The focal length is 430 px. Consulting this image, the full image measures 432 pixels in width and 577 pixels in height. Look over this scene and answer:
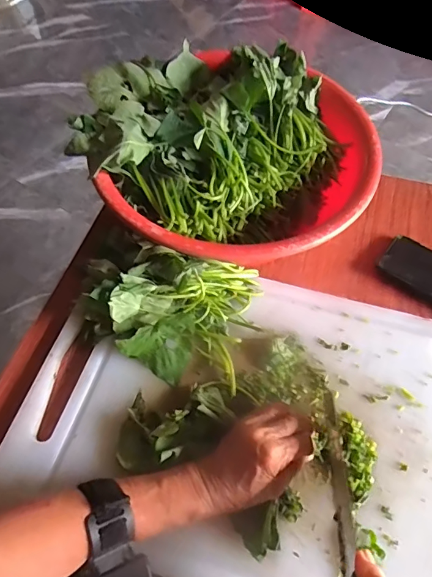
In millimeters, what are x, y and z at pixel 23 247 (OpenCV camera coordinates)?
(-513, -110, 1154)

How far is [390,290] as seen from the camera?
0.559 meters

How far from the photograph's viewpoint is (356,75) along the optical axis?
1.670 metres

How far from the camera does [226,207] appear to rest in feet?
1.691

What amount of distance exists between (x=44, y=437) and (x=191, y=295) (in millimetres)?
216

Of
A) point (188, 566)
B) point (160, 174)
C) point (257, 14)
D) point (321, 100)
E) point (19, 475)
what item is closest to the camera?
point (188, 566)

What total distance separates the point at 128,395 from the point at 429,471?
12.62 inches

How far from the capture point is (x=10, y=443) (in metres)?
0.442

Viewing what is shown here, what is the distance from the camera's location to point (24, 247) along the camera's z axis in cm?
115.5

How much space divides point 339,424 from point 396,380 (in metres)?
0.088

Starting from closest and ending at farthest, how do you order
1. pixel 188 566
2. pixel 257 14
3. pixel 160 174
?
pixel 188 566 < pixel 160 174 < pixel 257 14

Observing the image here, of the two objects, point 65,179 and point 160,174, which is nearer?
point 160,174

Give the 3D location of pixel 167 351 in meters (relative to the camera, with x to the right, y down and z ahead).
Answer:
(-0.054, 0.071, 0.487)

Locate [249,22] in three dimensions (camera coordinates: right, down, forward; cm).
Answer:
(14.0, -109.7, 178.6)

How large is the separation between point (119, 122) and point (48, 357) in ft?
0.930

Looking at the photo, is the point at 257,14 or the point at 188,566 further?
the point at 257,14

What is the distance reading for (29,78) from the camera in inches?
58.58

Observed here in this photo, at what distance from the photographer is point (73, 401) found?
46.7 centimetres

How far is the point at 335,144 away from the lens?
58.6cm

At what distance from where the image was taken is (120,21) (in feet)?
5.498

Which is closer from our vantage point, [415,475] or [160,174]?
[415,475]

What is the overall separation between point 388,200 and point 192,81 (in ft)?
1.094

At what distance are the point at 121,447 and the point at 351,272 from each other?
358mm
